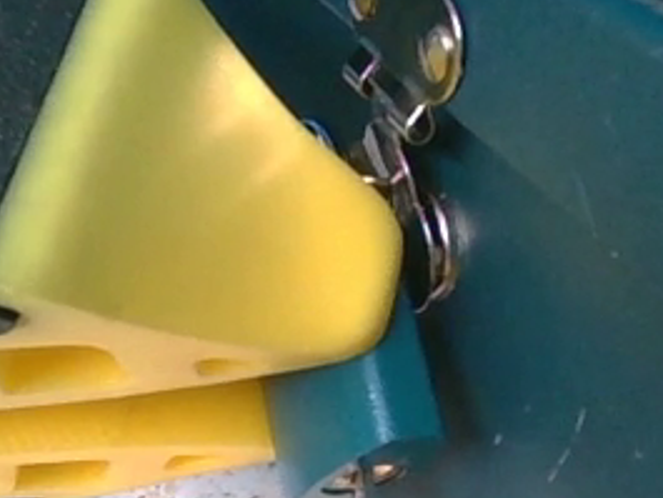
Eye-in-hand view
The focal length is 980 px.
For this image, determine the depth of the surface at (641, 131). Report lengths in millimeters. 67
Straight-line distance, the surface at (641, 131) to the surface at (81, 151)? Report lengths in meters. 0.040
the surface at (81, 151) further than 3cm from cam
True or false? True
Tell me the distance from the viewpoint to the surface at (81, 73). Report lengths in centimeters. 7.6
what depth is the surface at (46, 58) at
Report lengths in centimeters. 7.5
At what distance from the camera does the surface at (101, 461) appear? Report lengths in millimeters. 103
